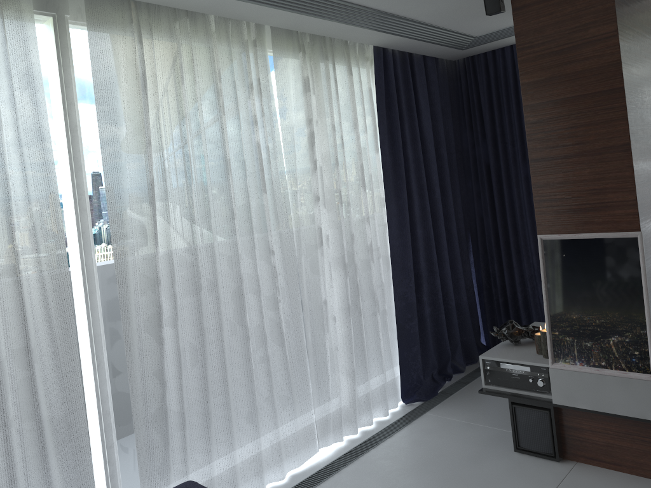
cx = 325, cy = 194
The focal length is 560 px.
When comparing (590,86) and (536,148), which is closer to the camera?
(590,86)

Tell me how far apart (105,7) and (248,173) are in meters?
1.10

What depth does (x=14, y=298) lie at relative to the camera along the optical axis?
2.22 metres

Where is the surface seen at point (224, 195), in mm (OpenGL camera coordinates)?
(-534, -8, -2958)

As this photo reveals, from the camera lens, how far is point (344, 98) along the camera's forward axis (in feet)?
12.4

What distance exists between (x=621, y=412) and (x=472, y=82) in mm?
2784

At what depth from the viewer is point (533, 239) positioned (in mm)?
4462

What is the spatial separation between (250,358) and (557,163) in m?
1.90

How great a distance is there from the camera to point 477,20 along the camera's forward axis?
3.63m

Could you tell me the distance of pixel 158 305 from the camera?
259cm

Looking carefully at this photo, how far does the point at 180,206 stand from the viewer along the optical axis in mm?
2785

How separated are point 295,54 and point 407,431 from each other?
2460 mm

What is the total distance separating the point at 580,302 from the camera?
2853 millimetres

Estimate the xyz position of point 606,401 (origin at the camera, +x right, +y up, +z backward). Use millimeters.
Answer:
(1390, -1025, -2774)

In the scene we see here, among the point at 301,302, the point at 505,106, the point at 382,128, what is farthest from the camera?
the point at 505,106

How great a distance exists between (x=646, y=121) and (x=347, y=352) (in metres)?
2.16

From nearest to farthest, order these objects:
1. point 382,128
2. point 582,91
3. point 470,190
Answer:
point 582,91, point 382,128, point 470,190

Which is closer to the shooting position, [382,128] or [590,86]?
[590,86]

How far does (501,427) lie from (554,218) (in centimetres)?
141

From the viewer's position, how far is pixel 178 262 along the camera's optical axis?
279 cm

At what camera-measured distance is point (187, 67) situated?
9.47ft

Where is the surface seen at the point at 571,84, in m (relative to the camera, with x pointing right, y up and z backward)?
(1.24, 0.55, -2.82)

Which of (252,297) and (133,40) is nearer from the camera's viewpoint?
(133,40)
